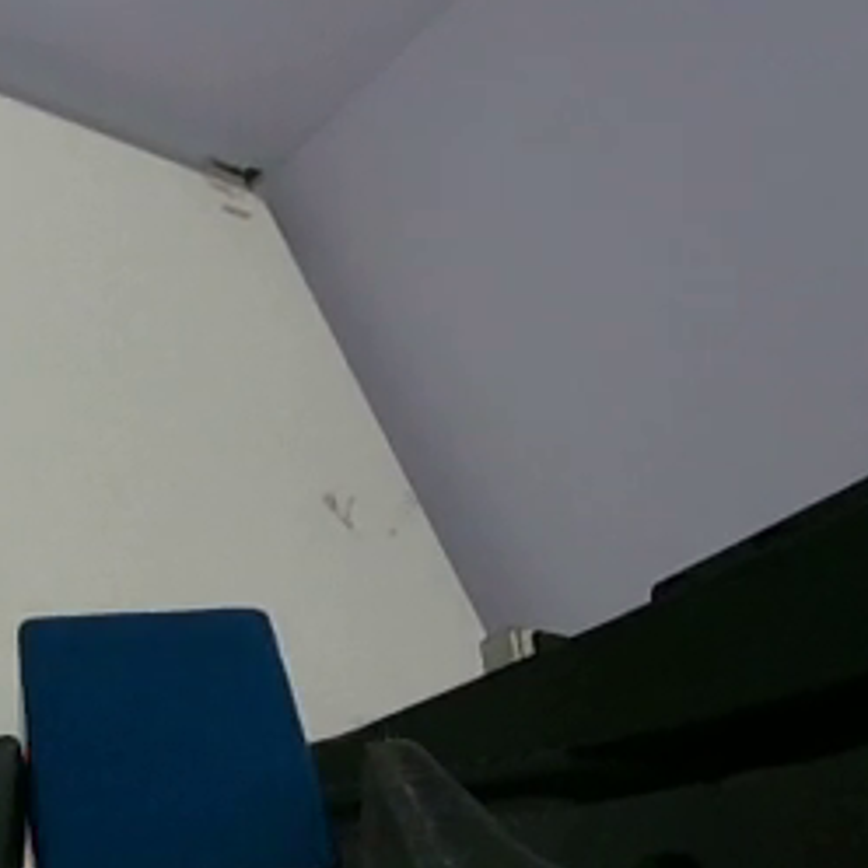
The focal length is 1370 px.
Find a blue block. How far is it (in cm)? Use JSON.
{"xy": [176, 778], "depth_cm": 14.7}
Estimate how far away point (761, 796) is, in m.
0.174
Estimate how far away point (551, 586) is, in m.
0.817
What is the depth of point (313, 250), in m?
0.935
